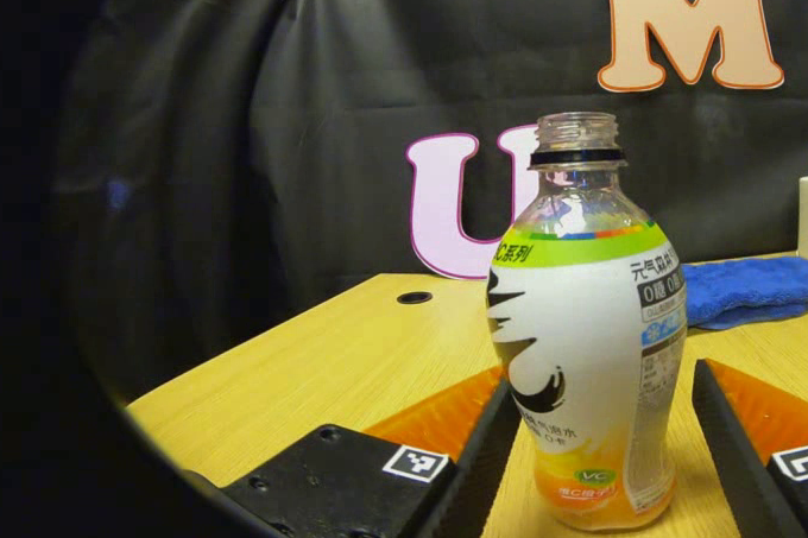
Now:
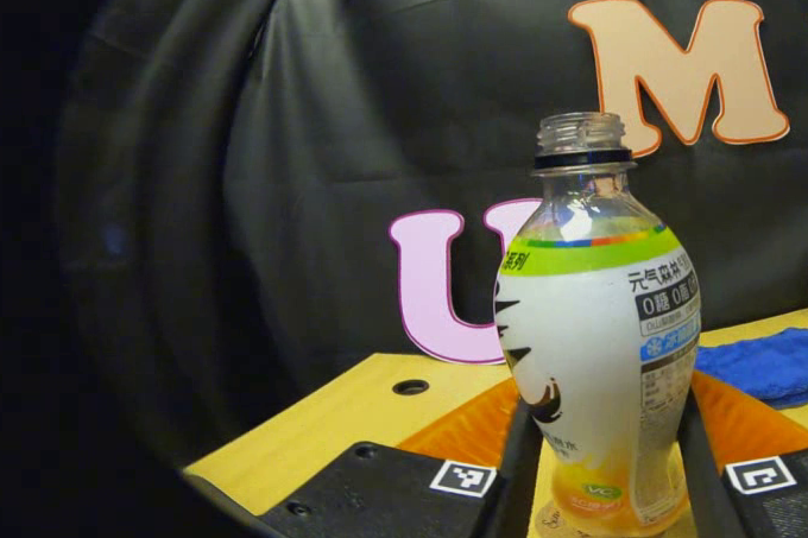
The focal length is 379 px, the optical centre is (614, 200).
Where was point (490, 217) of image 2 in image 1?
[503, 140]
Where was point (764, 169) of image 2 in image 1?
[758, 112]
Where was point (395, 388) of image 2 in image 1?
[398, 299]
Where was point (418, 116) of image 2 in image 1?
[443, 51]
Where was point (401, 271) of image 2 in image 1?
[414, 190]
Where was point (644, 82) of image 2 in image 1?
[653, 28]
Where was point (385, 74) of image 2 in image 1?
[414, 13]
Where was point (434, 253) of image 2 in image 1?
[448, 173]
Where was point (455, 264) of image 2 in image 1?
[467, 183]
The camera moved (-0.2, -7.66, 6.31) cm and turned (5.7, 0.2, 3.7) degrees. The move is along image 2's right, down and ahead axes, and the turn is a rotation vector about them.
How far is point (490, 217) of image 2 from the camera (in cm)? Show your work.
Match in image 1: (503, 140)
Lens distortion: too large to triangulate
Estimated depth: about 66.1 cm
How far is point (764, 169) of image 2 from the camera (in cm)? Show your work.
Match in image 1: (758, 112)
Lens distortion: too large to triangulate
Estimated depth: about 67.1 cm
